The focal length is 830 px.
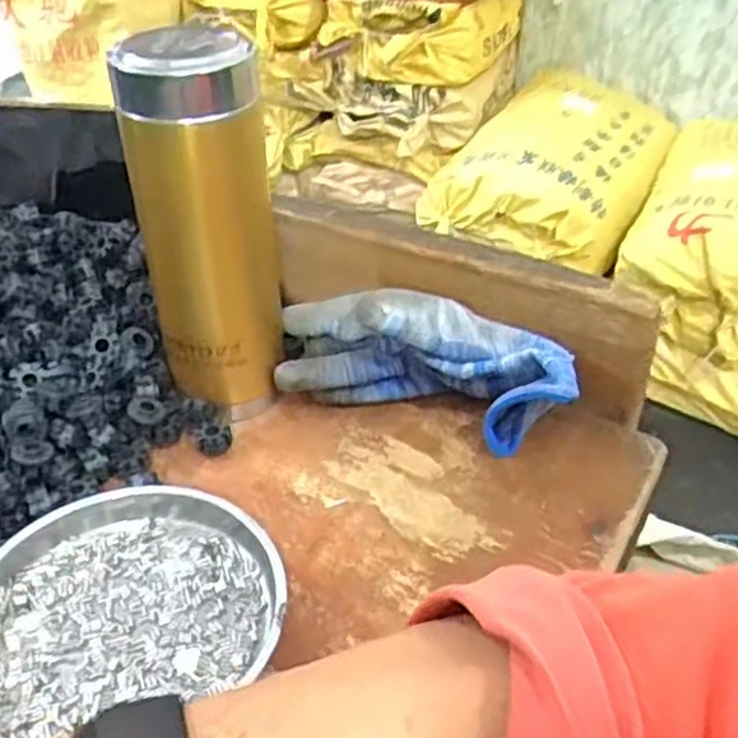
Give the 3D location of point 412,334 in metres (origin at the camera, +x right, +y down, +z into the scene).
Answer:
(0.022, -0.017, 0.421)

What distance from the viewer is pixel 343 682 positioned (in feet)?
0.677

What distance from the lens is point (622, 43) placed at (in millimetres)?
1760

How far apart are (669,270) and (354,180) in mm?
890

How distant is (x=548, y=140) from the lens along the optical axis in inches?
63.14

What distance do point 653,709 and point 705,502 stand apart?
1.466 m

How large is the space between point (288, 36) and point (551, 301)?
167.7cm

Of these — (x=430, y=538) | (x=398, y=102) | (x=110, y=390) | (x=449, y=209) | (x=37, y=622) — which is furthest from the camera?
(x=398, y=102)

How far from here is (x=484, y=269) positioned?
0.429 metres

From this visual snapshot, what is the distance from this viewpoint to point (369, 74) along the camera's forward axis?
1852 mm

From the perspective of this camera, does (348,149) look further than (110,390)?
Yes

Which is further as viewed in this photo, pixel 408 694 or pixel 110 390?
pixel 110 390

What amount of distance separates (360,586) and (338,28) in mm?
1696

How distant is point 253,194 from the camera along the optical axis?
0.395m

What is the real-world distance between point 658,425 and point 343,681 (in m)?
1.469

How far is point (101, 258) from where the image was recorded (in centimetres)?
49.8

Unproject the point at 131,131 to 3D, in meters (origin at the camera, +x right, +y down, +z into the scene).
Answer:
(-0.104, -0.104, 0.367)

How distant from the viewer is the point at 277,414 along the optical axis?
1.495 feet

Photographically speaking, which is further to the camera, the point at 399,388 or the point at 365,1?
the point at 365,1

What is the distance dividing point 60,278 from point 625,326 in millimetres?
322

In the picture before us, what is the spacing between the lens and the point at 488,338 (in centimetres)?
43.5

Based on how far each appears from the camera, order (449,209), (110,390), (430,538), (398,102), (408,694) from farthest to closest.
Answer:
(398,102), (449,209), (110,390), (430,538), (408,694)

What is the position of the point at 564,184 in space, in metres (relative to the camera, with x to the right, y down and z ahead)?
(0.358, -0.339, 1.515)
